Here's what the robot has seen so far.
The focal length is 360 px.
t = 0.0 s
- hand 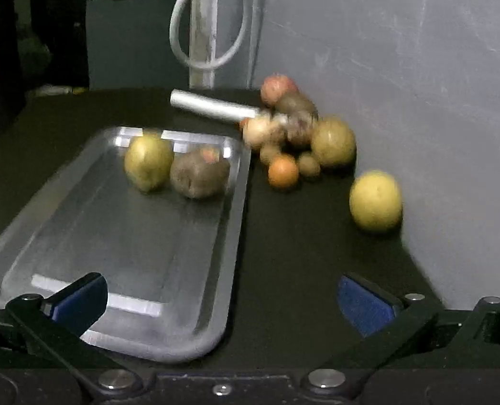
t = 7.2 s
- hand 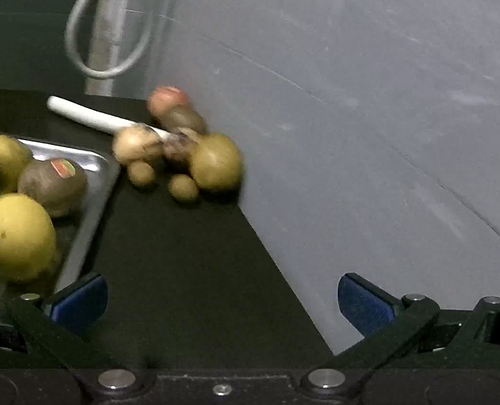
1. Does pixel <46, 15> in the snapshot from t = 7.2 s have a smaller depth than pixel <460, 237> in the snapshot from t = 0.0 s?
no
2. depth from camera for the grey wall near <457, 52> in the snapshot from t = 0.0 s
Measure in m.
0.244
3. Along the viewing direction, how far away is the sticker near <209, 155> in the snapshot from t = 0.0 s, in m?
0.346
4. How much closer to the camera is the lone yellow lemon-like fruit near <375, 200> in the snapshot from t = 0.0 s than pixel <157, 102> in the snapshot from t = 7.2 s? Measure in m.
0.167
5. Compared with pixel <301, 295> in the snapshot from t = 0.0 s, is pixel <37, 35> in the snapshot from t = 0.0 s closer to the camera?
no
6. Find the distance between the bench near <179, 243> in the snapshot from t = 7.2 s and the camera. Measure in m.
0.300
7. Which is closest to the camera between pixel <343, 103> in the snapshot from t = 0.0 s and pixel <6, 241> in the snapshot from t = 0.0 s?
pixel <6, 241> in the snapshot from t = 0.0 s
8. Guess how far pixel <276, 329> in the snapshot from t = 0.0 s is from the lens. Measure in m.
0.249
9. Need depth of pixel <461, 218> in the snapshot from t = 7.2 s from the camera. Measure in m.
0.168
